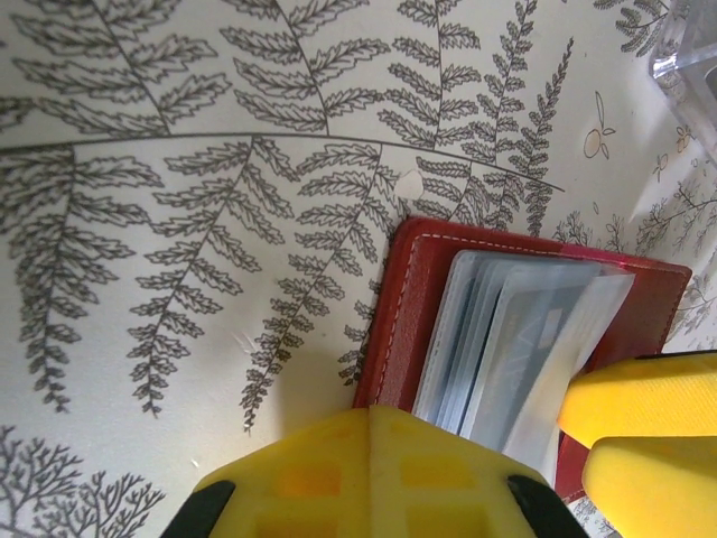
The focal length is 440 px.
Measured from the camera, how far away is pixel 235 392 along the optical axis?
76 mm

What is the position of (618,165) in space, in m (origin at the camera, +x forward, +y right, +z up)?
(0.134, 0.080, 0.032)

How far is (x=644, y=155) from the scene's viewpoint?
14.2cm

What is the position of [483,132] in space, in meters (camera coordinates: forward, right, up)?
(0.094, 0.026, 0.029)

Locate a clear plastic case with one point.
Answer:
[689,50]

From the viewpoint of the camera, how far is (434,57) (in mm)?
80

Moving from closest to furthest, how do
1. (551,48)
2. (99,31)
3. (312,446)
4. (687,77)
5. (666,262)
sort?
(99,31), (312,446), (551,48), (687,77), (666,262)

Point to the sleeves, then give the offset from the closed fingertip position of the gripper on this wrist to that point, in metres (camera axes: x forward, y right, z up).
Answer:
(510, 337), offset (0.016, 0.036, 0.017)

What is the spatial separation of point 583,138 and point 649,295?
0.274ft

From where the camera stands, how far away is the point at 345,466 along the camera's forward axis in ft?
0.22

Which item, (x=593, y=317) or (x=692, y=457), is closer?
(x=692, y=457)

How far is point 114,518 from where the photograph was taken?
0.07 meters

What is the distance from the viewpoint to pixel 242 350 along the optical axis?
0.07 metres

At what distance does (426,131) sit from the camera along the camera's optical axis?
0.08m

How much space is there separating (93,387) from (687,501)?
11.2 cm

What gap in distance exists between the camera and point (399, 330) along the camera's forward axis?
0.299 feet

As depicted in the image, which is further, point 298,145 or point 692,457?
point 692,457

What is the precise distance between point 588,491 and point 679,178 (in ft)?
0.41

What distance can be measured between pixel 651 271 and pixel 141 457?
0.17 m
